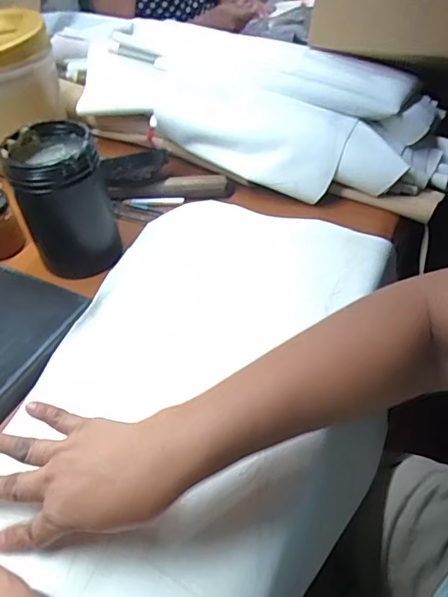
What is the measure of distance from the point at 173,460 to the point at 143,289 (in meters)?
0.252

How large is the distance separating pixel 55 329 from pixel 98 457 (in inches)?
7.34

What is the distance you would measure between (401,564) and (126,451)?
0.316m

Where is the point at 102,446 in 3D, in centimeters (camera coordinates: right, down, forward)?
(-8.1, 9.9, 31.1)

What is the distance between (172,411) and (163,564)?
115mm

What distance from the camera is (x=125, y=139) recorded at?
28.05 inches

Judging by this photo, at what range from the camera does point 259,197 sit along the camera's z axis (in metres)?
0.612

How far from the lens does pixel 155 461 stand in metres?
0.290

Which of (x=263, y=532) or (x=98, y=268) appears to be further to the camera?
(x=98, y=268)

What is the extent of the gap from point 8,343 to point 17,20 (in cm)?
43.1

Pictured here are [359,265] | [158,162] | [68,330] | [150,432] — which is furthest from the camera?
[158,162]

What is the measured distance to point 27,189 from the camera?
45.7cm

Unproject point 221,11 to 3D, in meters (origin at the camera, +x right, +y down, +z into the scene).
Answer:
(-0.006, -0.585, 1.005)

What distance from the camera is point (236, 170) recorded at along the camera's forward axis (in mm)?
604

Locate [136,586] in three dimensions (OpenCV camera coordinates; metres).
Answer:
(-0.061, 0.200, 0.317)

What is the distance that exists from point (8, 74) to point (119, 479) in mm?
528

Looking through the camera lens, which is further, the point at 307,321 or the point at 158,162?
the point at 158,162

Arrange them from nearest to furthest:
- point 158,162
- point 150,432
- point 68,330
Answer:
point 150,432, point 68,330, point 158,162

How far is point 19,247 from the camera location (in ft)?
1.863

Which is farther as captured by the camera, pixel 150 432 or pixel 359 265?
pixel 359 265

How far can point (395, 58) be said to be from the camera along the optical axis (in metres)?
0.667

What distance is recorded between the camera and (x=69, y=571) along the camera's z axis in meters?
0.323

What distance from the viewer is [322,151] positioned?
0.580 meters
